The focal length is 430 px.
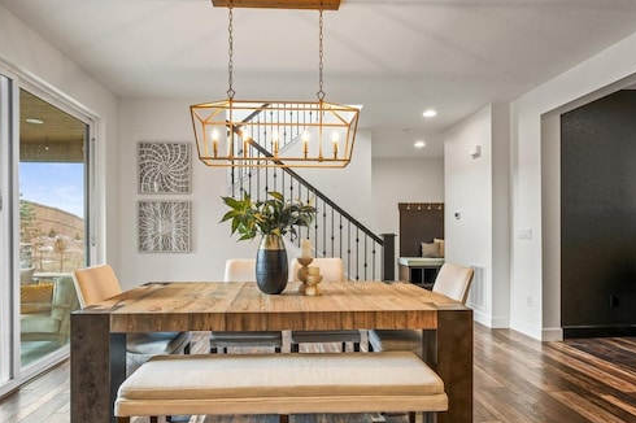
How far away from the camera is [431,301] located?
233 cm

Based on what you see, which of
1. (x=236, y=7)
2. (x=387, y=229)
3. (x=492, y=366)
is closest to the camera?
(x=236, y=7)

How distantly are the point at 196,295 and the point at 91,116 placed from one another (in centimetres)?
272

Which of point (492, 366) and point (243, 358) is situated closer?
point (243, 358)

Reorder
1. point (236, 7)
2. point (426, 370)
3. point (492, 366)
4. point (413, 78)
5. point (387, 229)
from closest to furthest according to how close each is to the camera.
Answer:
point (426, 370) → point (236, 7) → point (492, 366) → point (413, 78) → point (387, 229)

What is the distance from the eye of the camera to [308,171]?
650 centimetres

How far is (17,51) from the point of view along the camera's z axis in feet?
9.54

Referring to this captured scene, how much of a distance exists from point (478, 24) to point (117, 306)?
3.00m

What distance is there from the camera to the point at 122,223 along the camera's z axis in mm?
4659

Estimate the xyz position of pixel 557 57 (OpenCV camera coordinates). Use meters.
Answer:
(2.04, -1.31, 3.82)

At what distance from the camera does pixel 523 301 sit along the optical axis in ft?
15.5

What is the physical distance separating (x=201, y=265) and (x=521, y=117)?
3937 mm

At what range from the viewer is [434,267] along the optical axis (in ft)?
23.7

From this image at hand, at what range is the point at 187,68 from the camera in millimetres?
3853

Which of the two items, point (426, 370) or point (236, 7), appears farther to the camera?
point (236, 7)

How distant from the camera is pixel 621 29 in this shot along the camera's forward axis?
332cm

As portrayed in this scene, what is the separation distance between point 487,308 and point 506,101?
240cm

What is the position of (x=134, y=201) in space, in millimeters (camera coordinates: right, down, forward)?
(-2057, -104, 4679)

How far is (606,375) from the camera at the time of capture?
332cm

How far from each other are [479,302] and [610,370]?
1.91m

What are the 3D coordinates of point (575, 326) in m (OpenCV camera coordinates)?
(2.70, 1.21, 4.54)

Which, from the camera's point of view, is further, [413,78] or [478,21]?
[413,78]

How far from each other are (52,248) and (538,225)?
4627 millimetres
